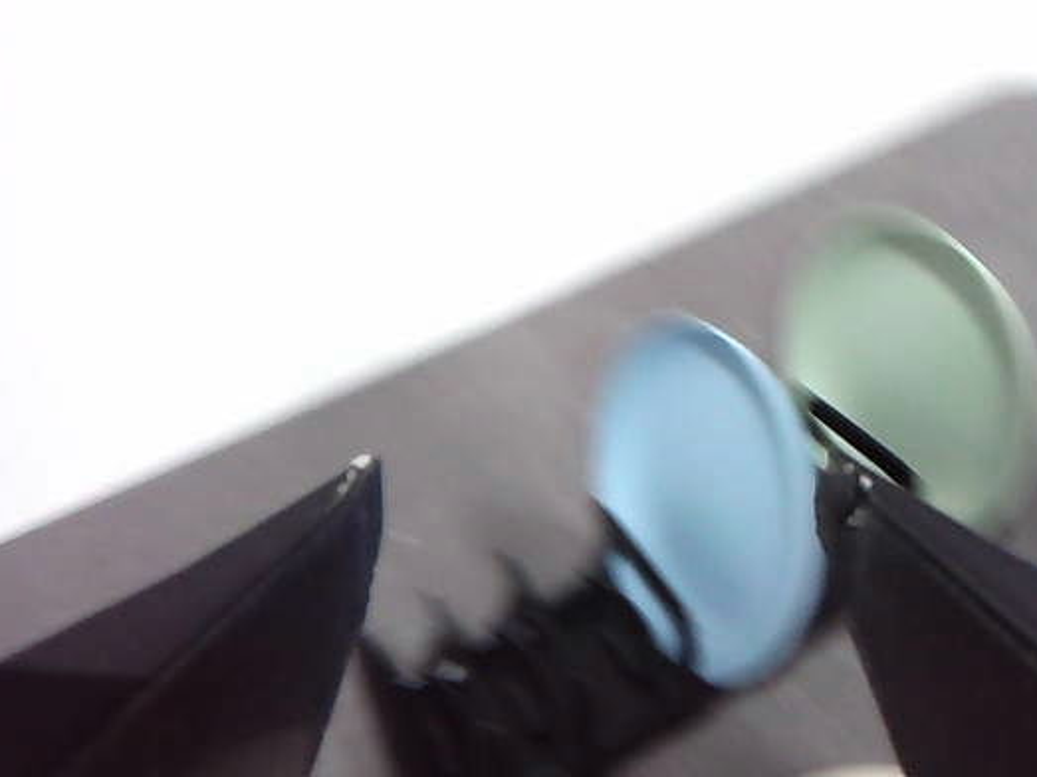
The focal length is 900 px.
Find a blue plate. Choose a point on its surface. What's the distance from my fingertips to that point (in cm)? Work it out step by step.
Where the fingertips would meet: at (601, 484), depth ~ 13.3 cm
Blue plate: at (702, 468), depth ~ 55.4 cm
Forward = object depth - fingertip depth = 55.4 - 13.3 = 42.1 cm
Right of the fingertips ~ 6.2 cm
Down from the fingertips ~ 7.6 cm
Straight-line distance = sqrt(forward**2 + right**2 + down**2) = sqrt(42.1**2 + 6.2**2 + 7.6**2) = 43.2 cm
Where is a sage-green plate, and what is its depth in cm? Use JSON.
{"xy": [901, 330], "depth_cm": 58.8}
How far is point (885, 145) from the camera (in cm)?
103.8
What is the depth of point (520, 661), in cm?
55.1
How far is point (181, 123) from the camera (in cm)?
72.1
